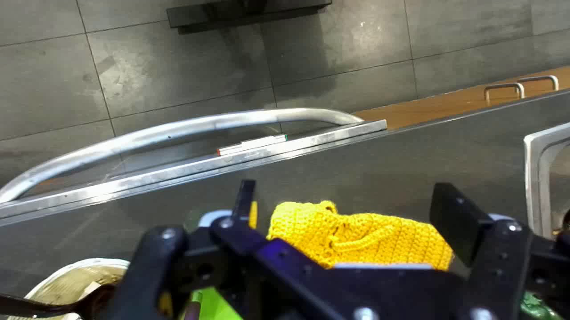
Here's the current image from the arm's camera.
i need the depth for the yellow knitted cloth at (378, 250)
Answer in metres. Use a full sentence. From where the picture was taken, the yellow knitted cloth at (378, 250) is about 0.438 m away.
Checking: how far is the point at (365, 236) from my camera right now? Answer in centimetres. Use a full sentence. The point at (365, 236) lies at roughly 43.0 cm from the camera.
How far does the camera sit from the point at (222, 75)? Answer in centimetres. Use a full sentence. The camera is separated from the point at (222, 75) by 122.8 cm.
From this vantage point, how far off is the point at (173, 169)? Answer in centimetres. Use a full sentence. The camera is separated from the point at (173, 169) by 42.8 cm.
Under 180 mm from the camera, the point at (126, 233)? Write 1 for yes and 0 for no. 0
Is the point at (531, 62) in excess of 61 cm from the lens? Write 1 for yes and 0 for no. 1
